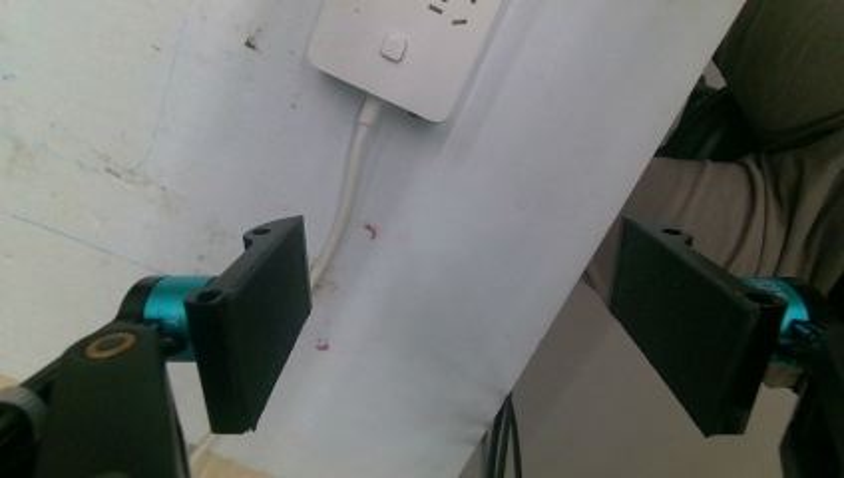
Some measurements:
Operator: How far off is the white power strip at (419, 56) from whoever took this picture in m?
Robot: I'd say 0.235 metres.
